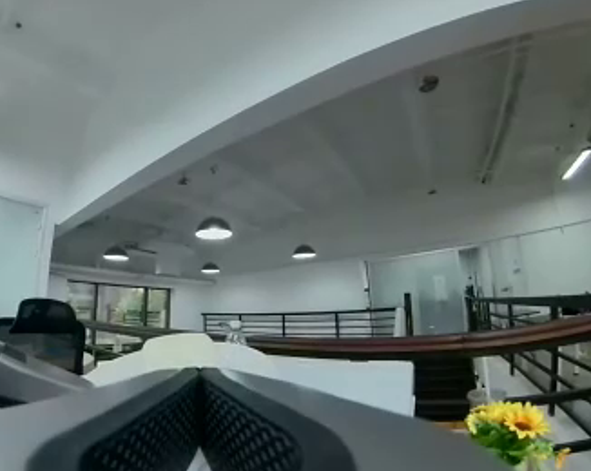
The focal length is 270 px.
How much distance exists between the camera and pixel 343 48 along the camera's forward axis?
3.859ft

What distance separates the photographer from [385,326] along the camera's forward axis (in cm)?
589.7

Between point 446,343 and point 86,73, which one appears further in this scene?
point 86,73

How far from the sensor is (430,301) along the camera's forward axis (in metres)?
5.94

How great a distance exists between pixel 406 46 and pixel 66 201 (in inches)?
137.87

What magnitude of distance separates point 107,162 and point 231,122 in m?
1.53

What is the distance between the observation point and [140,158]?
5.908ft

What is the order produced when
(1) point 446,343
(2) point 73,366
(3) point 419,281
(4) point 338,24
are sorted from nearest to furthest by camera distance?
(1) point 446,343, (2) point 73,366, (4) point 338,24, (3) point 419,281

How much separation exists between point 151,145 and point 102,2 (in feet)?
4.96

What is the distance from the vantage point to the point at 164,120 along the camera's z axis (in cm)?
174.7

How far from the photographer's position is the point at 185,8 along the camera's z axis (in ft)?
6.17

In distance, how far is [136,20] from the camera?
1848 mm

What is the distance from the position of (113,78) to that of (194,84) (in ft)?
5.33

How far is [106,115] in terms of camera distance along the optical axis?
2.31 m

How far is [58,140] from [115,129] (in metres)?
1.31

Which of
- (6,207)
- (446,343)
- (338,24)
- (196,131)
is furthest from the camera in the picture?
(6,207)

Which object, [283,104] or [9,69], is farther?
[9,69]

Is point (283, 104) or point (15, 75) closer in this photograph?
point (283, 104)

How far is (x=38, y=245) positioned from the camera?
88.41 inches

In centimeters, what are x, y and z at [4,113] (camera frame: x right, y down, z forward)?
(-326.9, -154.9, 187.9)

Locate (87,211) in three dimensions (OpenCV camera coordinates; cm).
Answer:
(-209.3, -27.2, 226.2)

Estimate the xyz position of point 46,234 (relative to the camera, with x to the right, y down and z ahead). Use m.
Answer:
(-2.854, -0.025, 2.321)

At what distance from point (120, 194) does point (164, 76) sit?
3.584 feet
